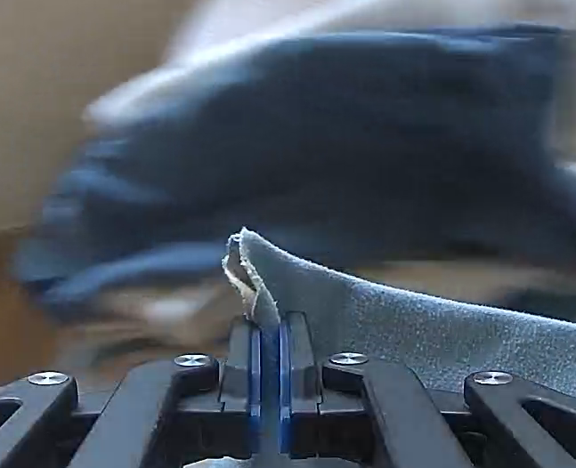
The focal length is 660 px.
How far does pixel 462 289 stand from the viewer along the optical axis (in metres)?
0.301

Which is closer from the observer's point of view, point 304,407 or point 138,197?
point 304,407

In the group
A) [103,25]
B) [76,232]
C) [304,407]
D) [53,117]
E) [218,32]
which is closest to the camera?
[304,407]

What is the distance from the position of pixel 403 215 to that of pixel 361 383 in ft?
0.742

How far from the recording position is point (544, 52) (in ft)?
0.861

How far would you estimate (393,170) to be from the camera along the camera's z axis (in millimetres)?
310

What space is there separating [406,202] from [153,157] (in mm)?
157

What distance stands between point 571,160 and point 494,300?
75mm

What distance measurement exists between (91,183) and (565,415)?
1.197 feet

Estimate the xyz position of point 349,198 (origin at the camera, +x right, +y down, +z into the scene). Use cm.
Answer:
(3.0, -1.7, 32.7)

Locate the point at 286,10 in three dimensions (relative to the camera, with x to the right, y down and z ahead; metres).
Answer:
(-0.001, -0.167, 0.479)

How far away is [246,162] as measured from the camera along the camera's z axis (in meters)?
0.350

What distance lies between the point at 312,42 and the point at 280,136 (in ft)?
0.173

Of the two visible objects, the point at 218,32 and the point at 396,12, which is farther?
the point at 218,32

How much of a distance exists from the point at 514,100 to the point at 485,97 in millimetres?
12

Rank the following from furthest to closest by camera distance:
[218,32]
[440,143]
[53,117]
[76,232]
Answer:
[53,117] > [218,32] > [76,232] > [440,143]

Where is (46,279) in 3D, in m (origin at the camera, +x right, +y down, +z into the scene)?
(-0.155, 0.031, 0.408)

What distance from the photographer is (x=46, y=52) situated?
2.634 ft

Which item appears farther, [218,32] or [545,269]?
[218,32]

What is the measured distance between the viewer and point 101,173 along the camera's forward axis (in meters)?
0.407

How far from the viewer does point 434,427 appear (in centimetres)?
7.6

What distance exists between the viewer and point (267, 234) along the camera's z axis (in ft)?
1.122

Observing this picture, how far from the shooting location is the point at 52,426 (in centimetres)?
7.9
